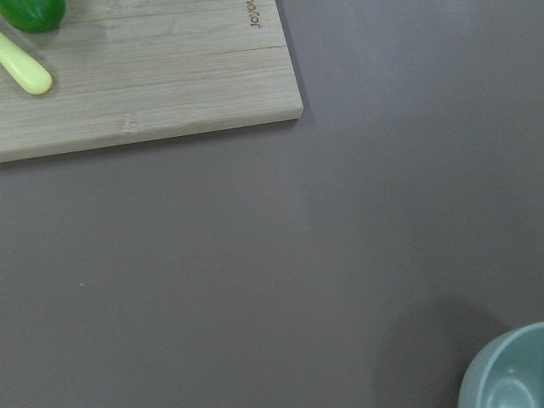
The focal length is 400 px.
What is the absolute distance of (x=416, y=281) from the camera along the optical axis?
330mm

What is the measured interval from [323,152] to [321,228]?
6.9cm

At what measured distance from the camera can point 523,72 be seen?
0.406m

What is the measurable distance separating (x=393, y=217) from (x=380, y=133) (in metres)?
0.079

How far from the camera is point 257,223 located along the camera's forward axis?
0.324 m

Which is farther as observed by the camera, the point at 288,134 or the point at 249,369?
the point at 288,134

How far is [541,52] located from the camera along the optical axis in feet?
1.369

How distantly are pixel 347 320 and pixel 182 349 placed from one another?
12.8 centimetres

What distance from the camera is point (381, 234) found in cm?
33.7

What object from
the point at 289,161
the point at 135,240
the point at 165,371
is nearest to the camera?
the point at 165,371

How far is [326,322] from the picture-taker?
0.310 metres

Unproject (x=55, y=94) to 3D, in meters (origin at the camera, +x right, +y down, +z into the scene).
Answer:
(-0.170, -0.087, 0.309)

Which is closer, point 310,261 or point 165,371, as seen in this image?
point 165,371

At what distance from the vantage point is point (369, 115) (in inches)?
14.40

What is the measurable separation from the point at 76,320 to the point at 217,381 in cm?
11.1

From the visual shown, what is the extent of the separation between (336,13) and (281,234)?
0.758ft

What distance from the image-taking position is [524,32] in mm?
421

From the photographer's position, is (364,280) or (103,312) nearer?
(103,312)

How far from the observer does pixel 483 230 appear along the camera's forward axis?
35.1 centimetres

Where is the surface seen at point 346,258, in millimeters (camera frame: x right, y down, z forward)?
(61, 43, 327)

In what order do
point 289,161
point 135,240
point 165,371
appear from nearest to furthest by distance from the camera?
1. point 165,371
2. point 135,240
3. point 289,161

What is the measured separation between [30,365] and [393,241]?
29.0 cm

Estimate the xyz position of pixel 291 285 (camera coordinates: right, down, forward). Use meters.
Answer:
(0.016, 0.063, 0.314)
